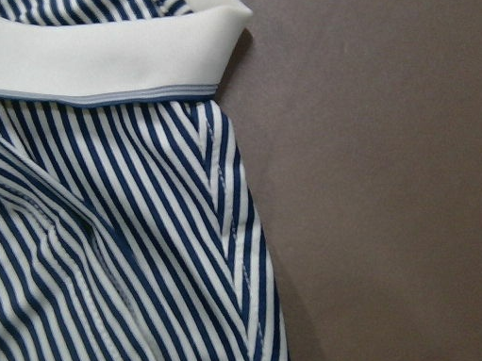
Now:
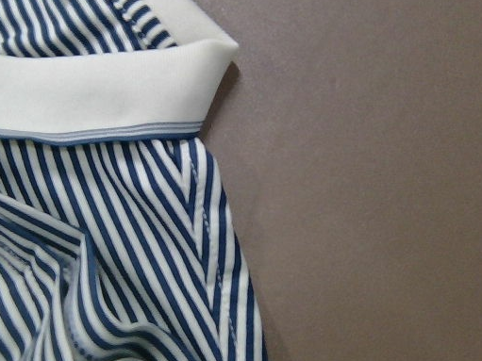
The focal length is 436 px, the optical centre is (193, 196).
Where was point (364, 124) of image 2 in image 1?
[371, 87]
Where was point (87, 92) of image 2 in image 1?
[108, 58]
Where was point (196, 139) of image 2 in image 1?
[212, 101]
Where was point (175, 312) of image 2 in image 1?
[193, 259]
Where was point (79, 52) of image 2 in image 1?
[99, 20]
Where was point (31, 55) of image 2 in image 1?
[53, 23]
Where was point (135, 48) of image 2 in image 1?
[153, 15]
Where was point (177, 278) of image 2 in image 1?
[194, 229]
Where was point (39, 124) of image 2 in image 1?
[63, 88]
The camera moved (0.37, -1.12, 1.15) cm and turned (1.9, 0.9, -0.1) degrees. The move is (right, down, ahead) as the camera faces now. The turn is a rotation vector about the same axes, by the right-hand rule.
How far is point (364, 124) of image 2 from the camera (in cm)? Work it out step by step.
In image 1: (371, 87)
Lens distortion: small
Without the rotation = (371, 87) rotated by (-1.9, -0.9, 0.1) degrees = (362, 103)
Parallax in y = 103 − 124 = -21 px
Pixels from centre = 103 − 196 = -93 px
Depth = (focal length × move down − pixels from centre × move ahead) / parallax = (436 × (-1.12) − (-93) × 1.15) / (-21) = (-488.32 − (-106.95)) / (-21) = -381.37 / (-21) = 18.2 cm
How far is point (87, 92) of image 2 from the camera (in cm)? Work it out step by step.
In image 1: (108, 58)
Lens distortion: small
Without the rotation = (108, 58) rotated by (-1.9, -0.9, 0.1) degrees = (102, 73)
Parallax in y = 73 − 92 = -19 px
Pixels from centre = 73 − 196 = -123 px
Depth = (focal length × move down − pixels from centre × move ahead) / parallax = (436 × (-1.12) − (-123) × 1.15) / (-19) = (-488.32 − (-141.45)) / (-19) = -346.87 / (-19) = 18.3 cm
